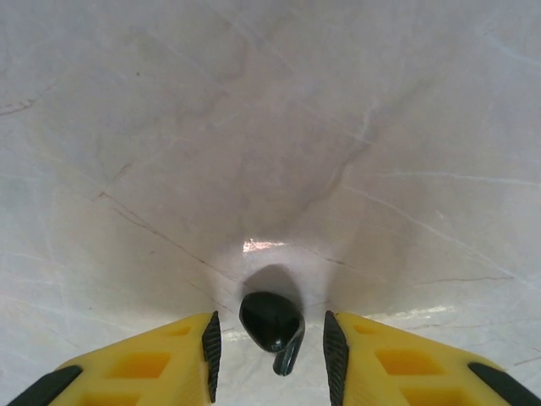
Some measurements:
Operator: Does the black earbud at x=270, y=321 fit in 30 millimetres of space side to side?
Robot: yes
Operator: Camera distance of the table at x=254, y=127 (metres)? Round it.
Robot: 0.07 metres
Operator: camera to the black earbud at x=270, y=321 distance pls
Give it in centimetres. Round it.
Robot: 9 centimetres
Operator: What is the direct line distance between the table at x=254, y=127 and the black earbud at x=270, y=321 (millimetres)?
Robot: 50 millimetres
